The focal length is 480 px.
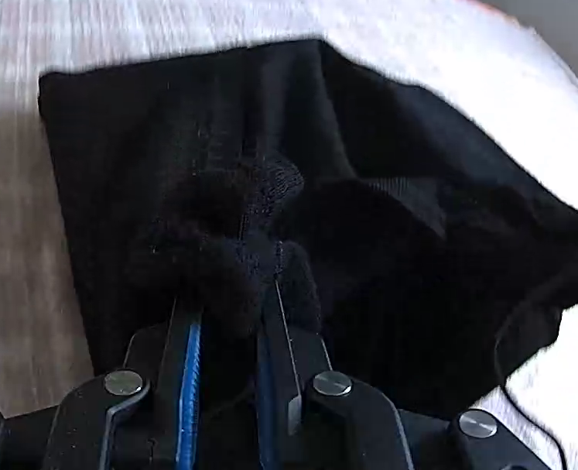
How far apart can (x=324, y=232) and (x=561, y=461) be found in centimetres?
22.8

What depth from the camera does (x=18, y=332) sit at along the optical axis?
0.16 meters

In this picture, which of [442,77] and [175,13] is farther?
[442,77]

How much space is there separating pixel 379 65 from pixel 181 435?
358 millimetres

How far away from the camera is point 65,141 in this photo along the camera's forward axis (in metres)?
0.18

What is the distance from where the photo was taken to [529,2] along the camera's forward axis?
1.17 metres

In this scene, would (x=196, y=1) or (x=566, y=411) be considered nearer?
(x=566, y=411)

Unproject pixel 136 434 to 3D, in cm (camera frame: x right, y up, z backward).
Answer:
(-2.3, -3.3, -6.9)

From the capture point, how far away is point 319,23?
0.37 metres

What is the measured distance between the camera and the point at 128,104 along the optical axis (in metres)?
0.19

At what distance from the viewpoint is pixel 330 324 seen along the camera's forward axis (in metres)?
0.15

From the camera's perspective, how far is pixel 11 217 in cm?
18.0

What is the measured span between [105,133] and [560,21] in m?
1.38

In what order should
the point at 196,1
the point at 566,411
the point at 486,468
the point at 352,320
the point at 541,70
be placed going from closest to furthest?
the point at 486,468
the point at 352,320
the point at 566,411
the point at 196,1
the point at 541,70

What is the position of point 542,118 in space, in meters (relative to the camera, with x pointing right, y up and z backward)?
(0.294, 0.122, -0.475)

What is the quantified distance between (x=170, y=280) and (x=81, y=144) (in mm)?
107

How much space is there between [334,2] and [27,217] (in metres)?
0.34

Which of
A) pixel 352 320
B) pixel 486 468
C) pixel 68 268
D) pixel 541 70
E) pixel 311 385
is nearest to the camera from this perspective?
pixel 486 468

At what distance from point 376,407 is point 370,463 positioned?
0.01 metres

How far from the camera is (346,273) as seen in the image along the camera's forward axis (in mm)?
156

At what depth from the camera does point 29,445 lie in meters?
0.07

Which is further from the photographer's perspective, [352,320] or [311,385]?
[352,320]

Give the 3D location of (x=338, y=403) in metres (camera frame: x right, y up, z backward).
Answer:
(0.009, -0.029, -0.077)
